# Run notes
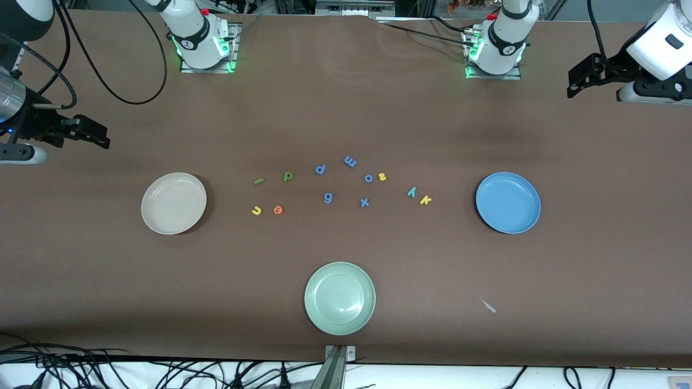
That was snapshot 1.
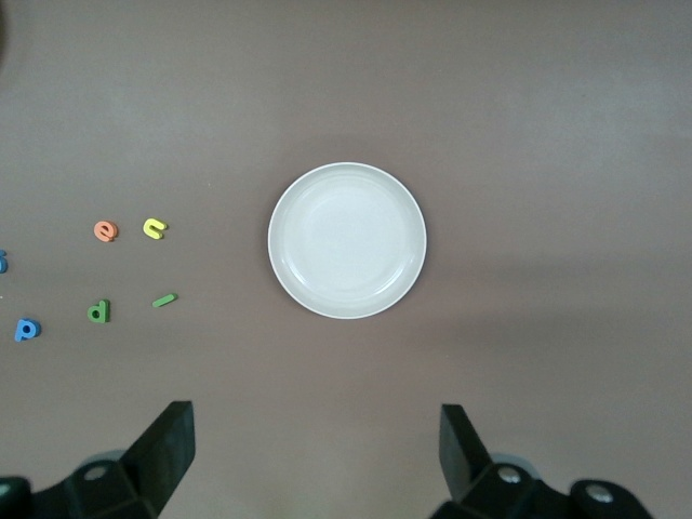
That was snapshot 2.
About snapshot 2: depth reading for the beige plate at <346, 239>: 544 millimetres
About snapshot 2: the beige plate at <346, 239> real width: 199 millimetres
